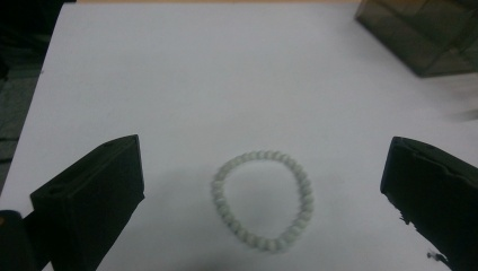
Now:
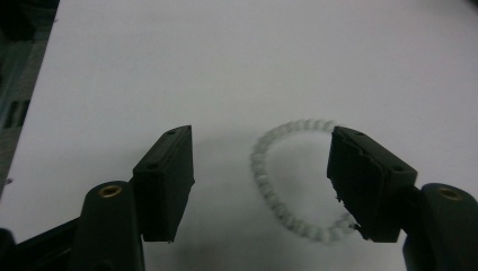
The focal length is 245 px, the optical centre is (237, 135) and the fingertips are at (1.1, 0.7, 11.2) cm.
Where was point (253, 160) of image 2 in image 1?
[213, 186]
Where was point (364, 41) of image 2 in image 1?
[307, 83]
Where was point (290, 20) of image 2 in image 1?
[246, 67]
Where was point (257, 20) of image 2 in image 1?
[218, 67]
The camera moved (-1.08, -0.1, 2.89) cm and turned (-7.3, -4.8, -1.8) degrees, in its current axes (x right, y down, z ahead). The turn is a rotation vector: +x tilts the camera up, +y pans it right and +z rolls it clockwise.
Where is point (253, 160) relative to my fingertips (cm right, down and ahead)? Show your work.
Match in image 1: (213, 186)
Lens distortion: small
Corrected for the turn = (213, 186) rotated by (7.3, 4.8, 1.8) degrees = (233, 153)
Shift in x = 233 - 253 = -20 px
Pixels from centre = 233 - 237 = -4 px
Depth = (focal length × move right - pixels from centre × move ahead) / shift = (245 × (-1.08) - (-4) × 2.89) / (-20) = (-264.6 - (-11.56)) / (-20) = -253.04 / (-20) = 12.7 cm
Right of the camera = (x - centre x) × depth / focal length = (253 - 237) × 12.7 / 245 = 0.8 cm
Down from the camera = (y - centre y) × depth / focal length = (160 - 135) × 12.7 / 245 = 1.3 cm
From the fingertips = (right, down, depth) - fingertips = (0.8, 1.3, 12.7) - (1.1, 0.7, 11.2) = (-0.3, 0.6, 1.5) cm
If I closed now, would that point be between the fingertips? maybe
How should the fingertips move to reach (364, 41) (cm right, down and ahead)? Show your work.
Match in image 1: (307, 83)
Lens distortion: small
Corrected for the turn = (307, 83) rotated by (7.3, 4.8, 1.8) degrees = (335, 50)
Shift in x = 335 - 364 = -29 px
Pixels from centre = 335 - 237 = 98 px
Depth = (focal length × move right - pixels from centre × move ahead) / shift = (245 × (-1.08) - 98 × 2.89) / (-29) = (-264.6 - 283.22) / (-29) = -547.82 / (-29) = 18.9 cm
Right of the camera = (x - centre x) × depth / focal length = (364 - 237) × 18.9 / 245 = 9.8 cm
Down from the camera = (y - centre y) × depth / focal length = (41 - 135) × 18.9 / 245 = -7.3 cm
From the fingertips = (right, down, depth) - fingertips = (9.8, -7.3, 18.9) - (1.1, 0.7, 11.2) = (8.7, -8.0, 7.7) cm
If I closed now, would that point be between the fingertips? no
